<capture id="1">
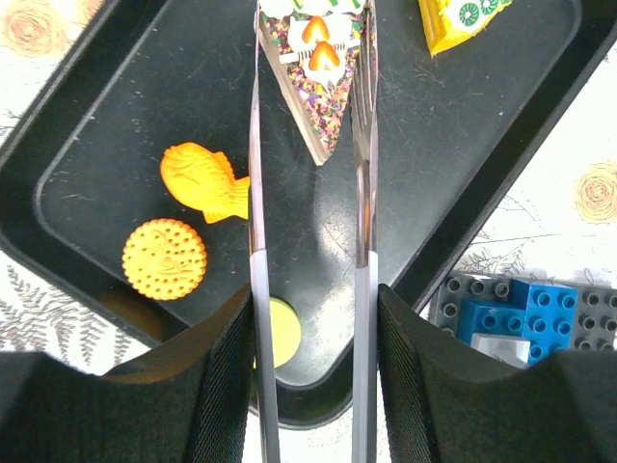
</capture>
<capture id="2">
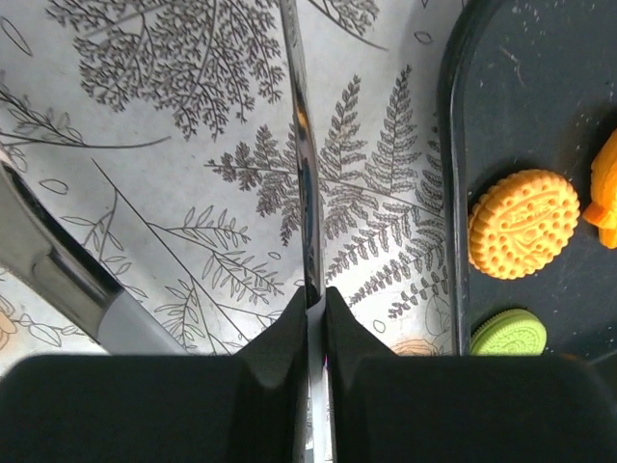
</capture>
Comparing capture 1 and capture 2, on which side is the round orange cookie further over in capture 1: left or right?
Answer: Left
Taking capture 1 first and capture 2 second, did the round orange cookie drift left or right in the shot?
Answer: Right
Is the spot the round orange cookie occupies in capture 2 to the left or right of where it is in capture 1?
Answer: Right
